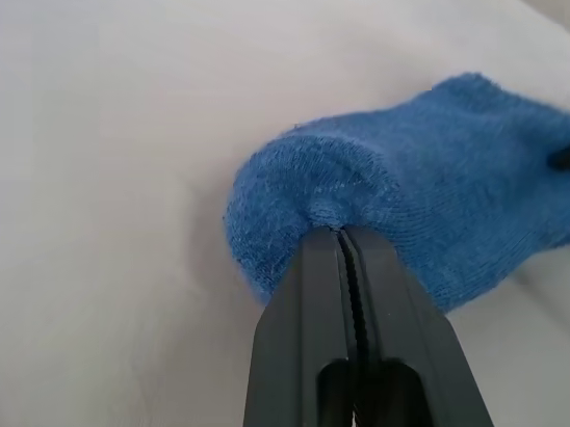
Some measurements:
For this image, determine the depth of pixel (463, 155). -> 5.4 inches.
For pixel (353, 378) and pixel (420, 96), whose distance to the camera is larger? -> Pixel (420, 96).
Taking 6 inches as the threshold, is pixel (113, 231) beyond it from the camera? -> No.
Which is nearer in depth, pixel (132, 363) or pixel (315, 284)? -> Pixel (315, 284).
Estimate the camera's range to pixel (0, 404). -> 3.4 inches.
